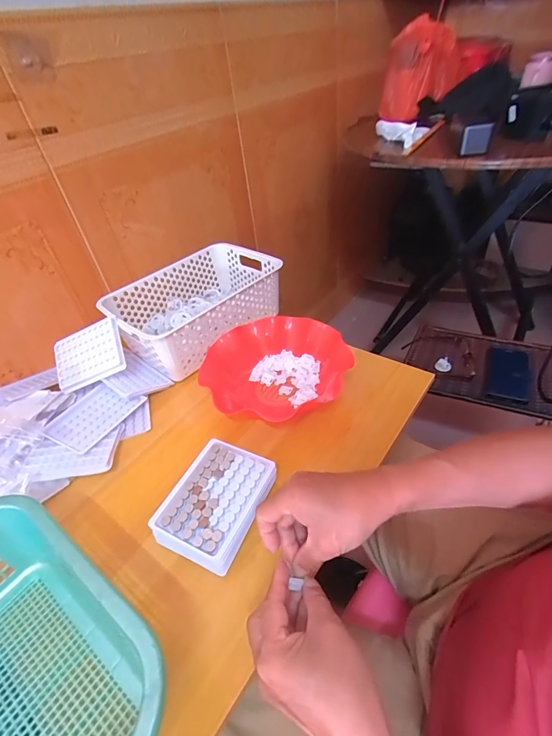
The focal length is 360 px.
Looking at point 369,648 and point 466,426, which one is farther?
point 466,426

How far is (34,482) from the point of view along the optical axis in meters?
0.490

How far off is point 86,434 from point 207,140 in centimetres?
70.5

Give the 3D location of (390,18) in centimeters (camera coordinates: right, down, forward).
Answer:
(34.0, -104.0, 108.7)

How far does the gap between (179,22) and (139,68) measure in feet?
0.341

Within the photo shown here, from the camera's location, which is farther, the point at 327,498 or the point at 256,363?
the point at 256,363

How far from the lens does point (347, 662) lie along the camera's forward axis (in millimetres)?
276

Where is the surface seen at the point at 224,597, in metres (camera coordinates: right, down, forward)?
(-0.053, 0.238, 0.379)

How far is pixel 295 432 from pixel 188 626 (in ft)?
0.850

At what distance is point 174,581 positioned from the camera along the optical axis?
1.319 ft

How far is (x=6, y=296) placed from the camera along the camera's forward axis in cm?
60.3

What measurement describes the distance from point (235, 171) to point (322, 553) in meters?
0.894

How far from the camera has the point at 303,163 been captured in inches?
48.07

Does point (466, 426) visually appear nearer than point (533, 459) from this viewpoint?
No

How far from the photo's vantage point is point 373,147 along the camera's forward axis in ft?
2.807

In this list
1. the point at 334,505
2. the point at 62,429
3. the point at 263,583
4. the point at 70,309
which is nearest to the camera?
the point at 334,505

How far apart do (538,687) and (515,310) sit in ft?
5.633

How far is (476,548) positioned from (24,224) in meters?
0.795

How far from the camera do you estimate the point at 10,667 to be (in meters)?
0.358

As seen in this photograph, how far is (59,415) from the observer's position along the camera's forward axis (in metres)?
0.587

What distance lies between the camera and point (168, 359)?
1.981 feet

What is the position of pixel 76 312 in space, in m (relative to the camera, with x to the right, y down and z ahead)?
(-0.384, -0.107, 0.703)

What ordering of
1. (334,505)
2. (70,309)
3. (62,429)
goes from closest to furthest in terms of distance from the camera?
(334,505), (62,429), (70,309)
